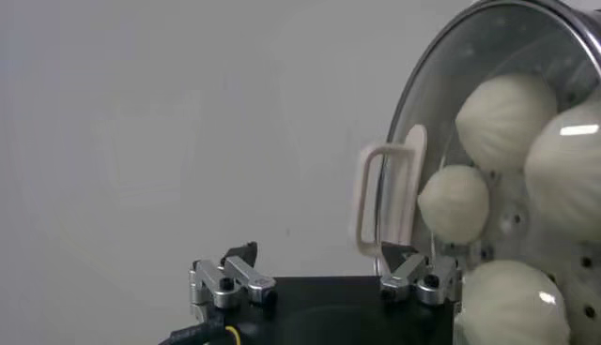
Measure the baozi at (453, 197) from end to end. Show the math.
True size ≈ 7.6 cm
Edge pixels: (453, 165), (453, 243)
Apparent size = 243 - 165 = 78 px
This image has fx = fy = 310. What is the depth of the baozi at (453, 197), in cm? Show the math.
Distance from the camera = focal length × true size / apparent size = 310 × 7.6 / 78 = 30.2 cm
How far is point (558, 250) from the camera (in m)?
0.21
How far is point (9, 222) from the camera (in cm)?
50.9
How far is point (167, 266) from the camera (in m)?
0.53
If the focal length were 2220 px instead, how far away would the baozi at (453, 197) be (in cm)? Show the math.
Distance from the camera = focal length × true size / apparent size = 2220 × 7.6 / 78 = 216.3 cm
